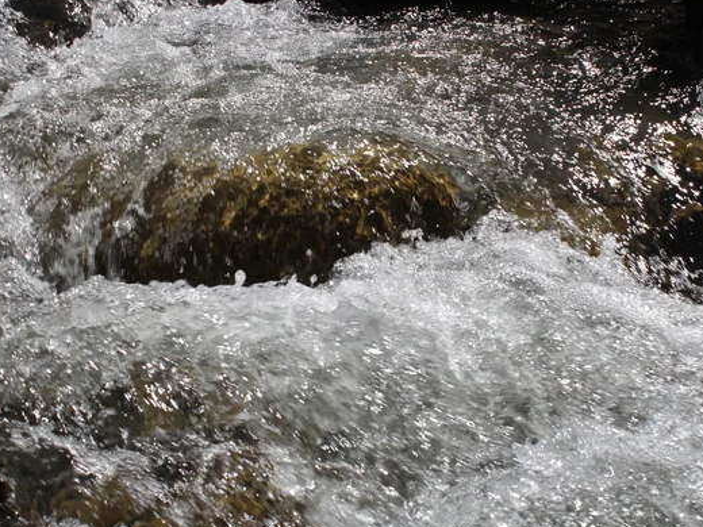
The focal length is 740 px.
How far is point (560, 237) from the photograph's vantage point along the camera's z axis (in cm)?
409

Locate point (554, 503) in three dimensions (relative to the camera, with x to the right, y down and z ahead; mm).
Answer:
(693, 817, 2515)

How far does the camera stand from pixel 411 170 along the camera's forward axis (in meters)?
4.13

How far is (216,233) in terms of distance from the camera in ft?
12.9

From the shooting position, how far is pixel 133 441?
265 cm

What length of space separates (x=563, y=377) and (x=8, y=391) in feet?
7.30

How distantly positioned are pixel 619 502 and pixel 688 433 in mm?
530

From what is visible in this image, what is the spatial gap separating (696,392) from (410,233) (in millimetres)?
1615

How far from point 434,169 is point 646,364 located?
63.8 inches

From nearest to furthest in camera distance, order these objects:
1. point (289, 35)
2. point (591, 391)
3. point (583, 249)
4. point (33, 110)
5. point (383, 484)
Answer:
point (383, 484)
point (591, 391)
point (583, 249)
point (33, 110)
point (289, 35)

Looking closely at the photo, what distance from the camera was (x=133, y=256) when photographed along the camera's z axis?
3.99m

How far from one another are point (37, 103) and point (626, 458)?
4.31 meters

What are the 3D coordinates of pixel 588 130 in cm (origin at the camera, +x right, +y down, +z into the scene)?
(158, -88, 491)

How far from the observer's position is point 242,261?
12.8ft

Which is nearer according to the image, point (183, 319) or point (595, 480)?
point (595, 480)

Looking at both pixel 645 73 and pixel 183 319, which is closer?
pixel 183 319

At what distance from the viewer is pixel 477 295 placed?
3.63 meters

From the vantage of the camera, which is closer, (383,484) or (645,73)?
(383,484)

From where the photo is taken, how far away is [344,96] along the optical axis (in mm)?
5027

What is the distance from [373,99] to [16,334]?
2.82m

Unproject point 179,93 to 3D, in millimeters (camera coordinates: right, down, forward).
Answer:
(-1203, -1184, 5146)

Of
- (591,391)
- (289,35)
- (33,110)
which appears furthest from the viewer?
(289,35)

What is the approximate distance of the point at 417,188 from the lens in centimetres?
407
